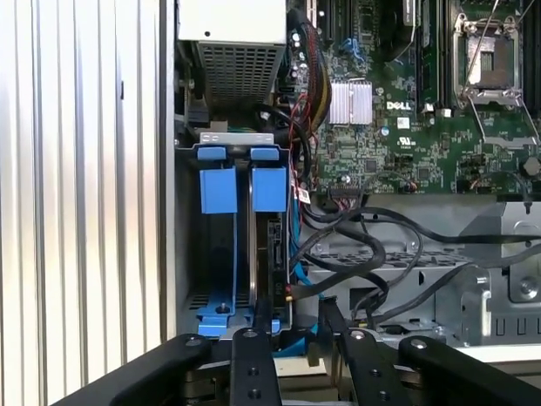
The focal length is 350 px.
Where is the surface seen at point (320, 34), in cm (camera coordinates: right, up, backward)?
(5.0, 17.0, -34.7)

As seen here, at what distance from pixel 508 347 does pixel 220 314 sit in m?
0.183

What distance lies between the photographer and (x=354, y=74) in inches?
13.90

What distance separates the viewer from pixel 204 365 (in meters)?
0.098

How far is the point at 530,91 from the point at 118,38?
43.9 centimetres

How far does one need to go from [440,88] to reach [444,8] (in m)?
0.084

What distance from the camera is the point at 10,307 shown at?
324 mm

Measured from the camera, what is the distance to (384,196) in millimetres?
368

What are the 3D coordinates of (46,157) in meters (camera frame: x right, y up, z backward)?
(-0.218, 0.045, -0.332)

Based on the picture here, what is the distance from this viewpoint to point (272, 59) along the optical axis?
0.723 feet

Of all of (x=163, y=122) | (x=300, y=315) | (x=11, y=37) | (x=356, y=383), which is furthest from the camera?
(x=11, y=37)

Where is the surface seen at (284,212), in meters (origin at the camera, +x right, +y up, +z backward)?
(0.009, -0.006, -0.213)

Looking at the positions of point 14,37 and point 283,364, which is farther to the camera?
point 14,37

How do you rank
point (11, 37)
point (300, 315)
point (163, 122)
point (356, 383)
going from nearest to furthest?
point (356, 383) → point (163, 122) → point (300, 315) → point (11, 37)

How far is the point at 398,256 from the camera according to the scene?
0.336m

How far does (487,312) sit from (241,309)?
160 mm

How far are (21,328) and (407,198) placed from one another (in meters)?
0.411

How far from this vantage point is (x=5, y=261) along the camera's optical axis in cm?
32.5

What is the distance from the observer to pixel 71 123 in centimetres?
33.6

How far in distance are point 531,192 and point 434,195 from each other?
0.110m

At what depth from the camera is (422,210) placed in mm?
377

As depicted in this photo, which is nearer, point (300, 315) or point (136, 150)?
point (300, 315)

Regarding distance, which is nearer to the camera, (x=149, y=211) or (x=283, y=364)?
(x=283, y=364)
